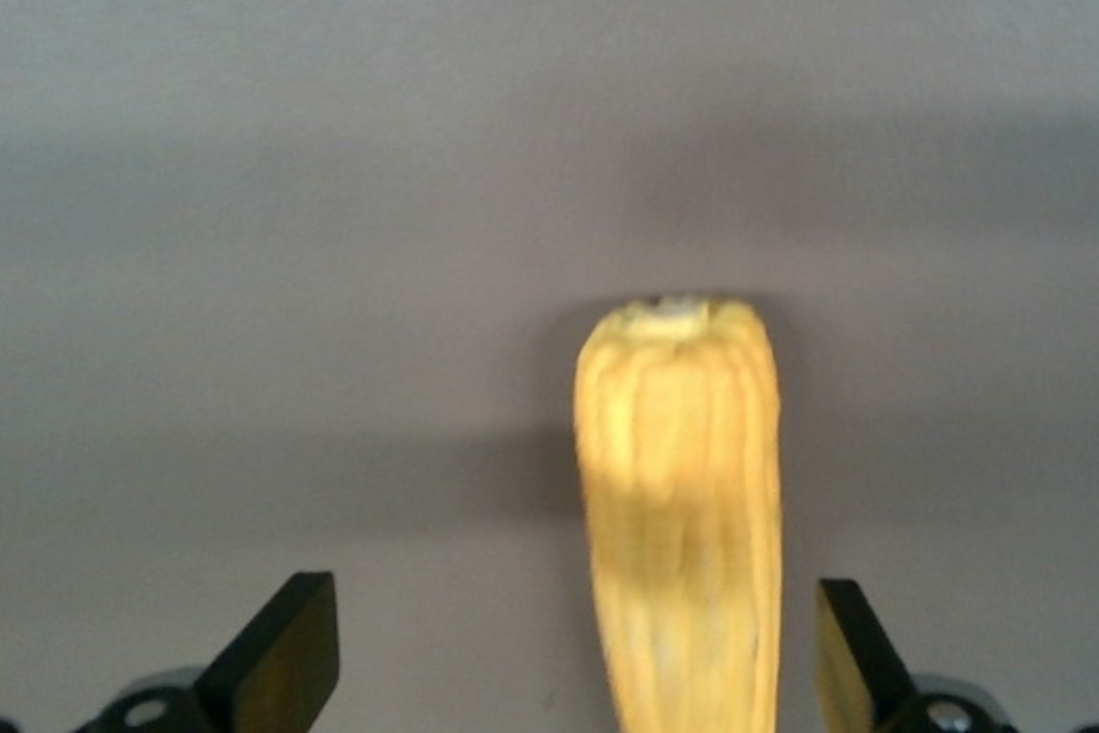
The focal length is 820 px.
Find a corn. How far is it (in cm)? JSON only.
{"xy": [676, 375], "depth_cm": 17.8}
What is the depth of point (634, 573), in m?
0.192
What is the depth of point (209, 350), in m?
0.223
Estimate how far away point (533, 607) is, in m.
0.246
